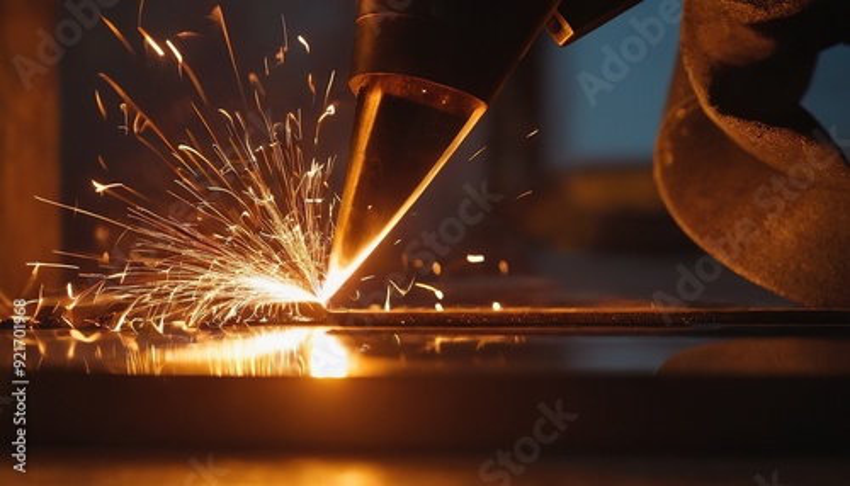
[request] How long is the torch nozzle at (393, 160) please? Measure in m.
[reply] Somewhere around 0.06 m.
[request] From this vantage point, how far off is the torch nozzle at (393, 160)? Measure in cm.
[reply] I'd estimate 37 cm.
